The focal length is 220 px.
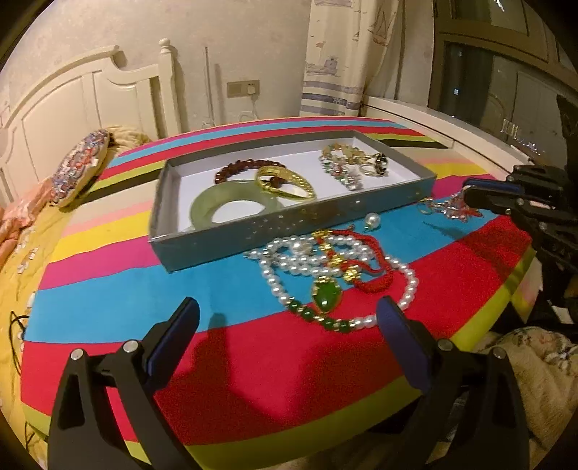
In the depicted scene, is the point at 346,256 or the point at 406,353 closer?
the point at 406,353

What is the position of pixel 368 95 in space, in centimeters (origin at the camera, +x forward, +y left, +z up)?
(67.0, -29.9, 53.1)

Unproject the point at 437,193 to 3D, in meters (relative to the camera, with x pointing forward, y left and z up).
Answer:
(0.244, -0.198, 0.060)

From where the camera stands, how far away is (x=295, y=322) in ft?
0.413

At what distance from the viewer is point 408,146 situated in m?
0.389

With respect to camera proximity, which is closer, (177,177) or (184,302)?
(184,302)

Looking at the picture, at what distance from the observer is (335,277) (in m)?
0.149

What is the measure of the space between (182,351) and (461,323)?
17.4 cm

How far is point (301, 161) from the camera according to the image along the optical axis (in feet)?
0.945

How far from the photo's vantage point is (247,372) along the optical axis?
0.337 ft

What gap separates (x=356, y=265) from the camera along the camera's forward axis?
14.7cm

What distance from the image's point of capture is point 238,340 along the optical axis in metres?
0.117

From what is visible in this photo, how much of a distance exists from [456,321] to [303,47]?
4.366 ft

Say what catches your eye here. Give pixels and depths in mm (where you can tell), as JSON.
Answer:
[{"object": "jade bangle", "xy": [202, 210]}, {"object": "loose pearl", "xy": [372, 219], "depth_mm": 182}, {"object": "gold bangle", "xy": [285, 183]}, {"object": "brown bead bracelet", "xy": [238, 168]}]

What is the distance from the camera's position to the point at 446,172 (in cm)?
30.4

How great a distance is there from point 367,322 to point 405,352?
0.044 m

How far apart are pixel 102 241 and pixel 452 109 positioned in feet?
4.219

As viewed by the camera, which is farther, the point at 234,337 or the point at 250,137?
the point at 250,137
